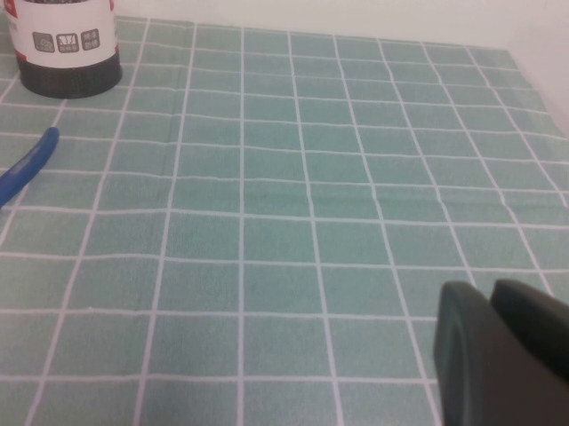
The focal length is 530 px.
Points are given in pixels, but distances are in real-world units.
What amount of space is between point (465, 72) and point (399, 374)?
0.374m

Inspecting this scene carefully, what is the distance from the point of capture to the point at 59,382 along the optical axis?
248mm

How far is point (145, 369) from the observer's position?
25.8cm

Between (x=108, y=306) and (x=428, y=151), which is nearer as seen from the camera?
(x=108, y=306)

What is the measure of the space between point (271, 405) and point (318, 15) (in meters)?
0.422

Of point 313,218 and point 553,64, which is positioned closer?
point 313,218

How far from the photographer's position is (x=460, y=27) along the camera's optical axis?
56.0 centimetres

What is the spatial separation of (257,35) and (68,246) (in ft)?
1.089

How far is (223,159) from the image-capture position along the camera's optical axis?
1.275 feet

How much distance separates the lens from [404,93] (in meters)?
0.492

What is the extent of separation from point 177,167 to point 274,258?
0.107 metres

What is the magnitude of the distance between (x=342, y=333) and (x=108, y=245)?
14.4 centimetres

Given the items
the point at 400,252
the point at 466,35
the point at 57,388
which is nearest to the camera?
the point at 57,388

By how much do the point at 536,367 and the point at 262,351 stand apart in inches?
7.99

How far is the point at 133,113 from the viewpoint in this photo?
42.0 cm

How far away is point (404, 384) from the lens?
0.876 ft

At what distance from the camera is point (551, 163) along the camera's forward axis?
1.422ft

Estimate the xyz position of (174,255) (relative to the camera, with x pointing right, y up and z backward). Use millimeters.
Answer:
(-60, -21, -314)

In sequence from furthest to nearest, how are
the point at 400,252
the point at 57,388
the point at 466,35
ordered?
the point at 466,35 > the point at 400,252 > the point at 57,388

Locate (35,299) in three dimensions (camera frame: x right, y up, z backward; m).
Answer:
(-0.126, -0.042, -0.281)

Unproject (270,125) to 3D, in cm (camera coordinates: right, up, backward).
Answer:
(-0.5, 7.5, -42.8)

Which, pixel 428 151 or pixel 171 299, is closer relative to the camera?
pixel 171 299

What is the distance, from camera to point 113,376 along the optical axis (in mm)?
253
